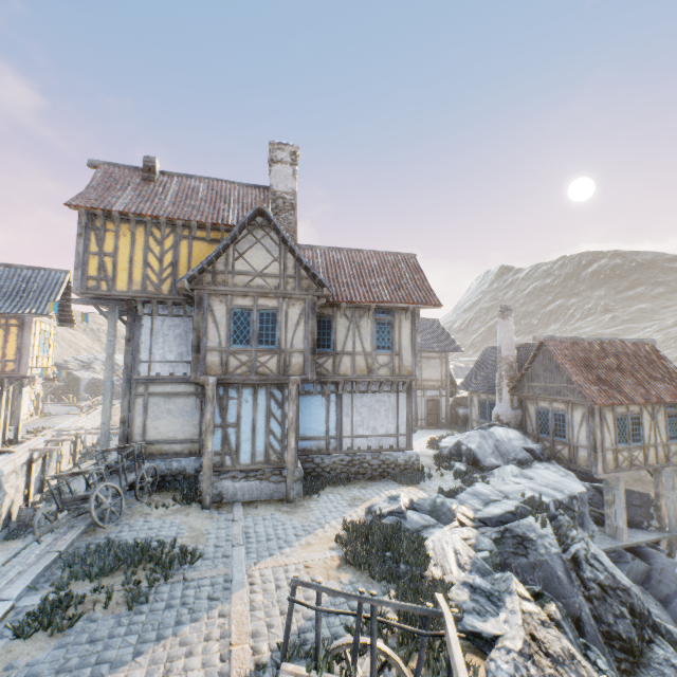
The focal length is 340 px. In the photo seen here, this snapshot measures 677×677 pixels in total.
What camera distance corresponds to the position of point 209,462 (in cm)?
1066

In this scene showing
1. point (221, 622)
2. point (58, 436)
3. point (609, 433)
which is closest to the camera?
point (221, 622)

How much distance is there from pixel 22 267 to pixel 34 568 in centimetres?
1858

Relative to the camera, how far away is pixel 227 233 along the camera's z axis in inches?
532

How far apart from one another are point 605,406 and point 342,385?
11607 mm

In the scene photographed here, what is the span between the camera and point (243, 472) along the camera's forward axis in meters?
11.3

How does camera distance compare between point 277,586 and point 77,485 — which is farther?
point 77,485

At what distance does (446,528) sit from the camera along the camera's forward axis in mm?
9047

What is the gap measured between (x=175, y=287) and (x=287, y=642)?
1175 cm

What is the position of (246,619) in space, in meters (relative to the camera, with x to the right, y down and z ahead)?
(-1.58, 4.85, 5.85)

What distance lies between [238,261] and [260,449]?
21.3 ft

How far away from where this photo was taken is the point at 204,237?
13219 mm

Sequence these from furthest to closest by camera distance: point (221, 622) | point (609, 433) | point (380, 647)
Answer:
point (609, 433), point (221, 622), point (380, 647)

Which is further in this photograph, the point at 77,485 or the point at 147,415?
the point at 77,485

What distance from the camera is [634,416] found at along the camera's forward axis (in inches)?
599

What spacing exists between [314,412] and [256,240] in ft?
22.5

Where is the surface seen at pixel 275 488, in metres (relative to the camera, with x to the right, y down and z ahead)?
(-2.13, 5.07, 11.47)

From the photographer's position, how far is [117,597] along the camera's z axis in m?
6.48

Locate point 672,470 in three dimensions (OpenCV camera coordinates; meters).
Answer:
(15.63, 6.17, 15.85)

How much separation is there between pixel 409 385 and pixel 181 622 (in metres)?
10.8

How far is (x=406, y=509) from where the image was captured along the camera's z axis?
957 cm

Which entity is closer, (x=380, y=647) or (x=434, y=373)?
(x=380, y=647)

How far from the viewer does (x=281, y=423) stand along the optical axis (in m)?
11.7
